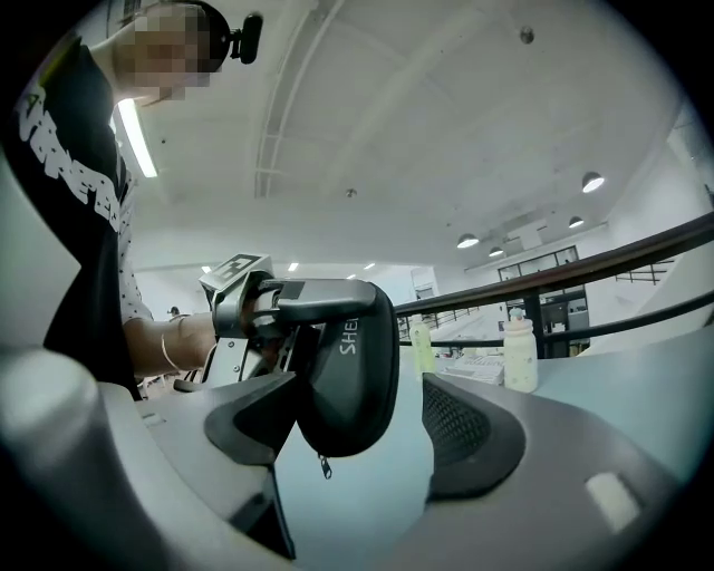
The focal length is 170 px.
| more distant of the spot at pixel <501, 368> / the spot at pixel <452, 180> | spot at pixel <452, 180> |
| the spot at pixel <375, 195> depth value (metres) | 3.29 |
| the spot at pixel <298, 216> distance to camera (metres) | 3.27 |
| the spot at pixel <275, 152> distance from viewpoint (metres) | 1.90 |
| the spot at pixel <501, 368> ↔ the spot at pixel <452, 180> distance (metres) | 4.02 |
| the spot at pixel <316, 233> vs the spot at pixel <426, 157> closest | spot at pixel <426, 157> |
